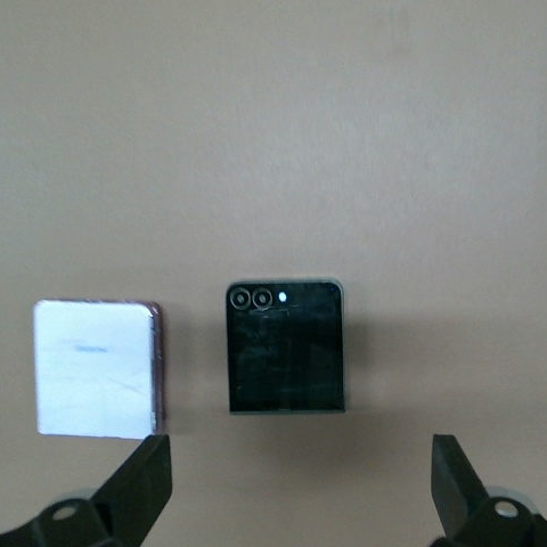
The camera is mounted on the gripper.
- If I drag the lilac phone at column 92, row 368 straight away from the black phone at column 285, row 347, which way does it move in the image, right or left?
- Left
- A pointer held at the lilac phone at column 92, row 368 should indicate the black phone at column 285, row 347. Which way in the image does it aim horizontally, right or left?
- Right
